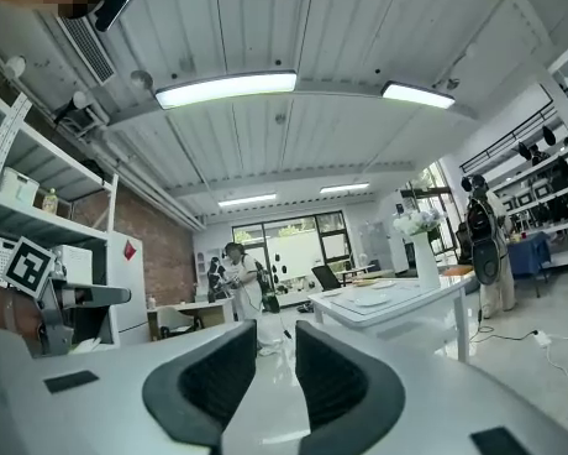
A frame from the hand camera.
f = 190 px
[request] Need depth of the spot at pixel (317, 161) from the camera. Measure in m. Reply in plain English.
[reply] The range from the camera to the spot at pixel (317, 161) is 3.45 metres.
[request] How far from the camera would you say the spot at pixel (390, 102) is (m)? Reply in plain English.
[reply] The spot at pixel (390, 102) sits 2.12 metres from the camera.
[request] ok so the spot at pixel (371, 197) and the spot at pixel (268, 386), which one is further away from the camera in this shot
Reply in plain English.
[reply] Looking at the spot at pixel (371, 197) and the spot at pixel (268, 386), the one further back is the spot at pixel (371, 197).
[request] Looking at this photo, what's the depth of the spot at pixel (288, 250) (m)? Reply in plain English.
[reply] The spot at pixel (288, 250) has a depth from the camera of 4.71 metres.
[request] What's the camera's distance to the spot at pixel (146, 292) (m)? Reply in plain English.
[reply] In camera coordinates, the spot at pixel (146, 292) has a depth of 2.37 metres.
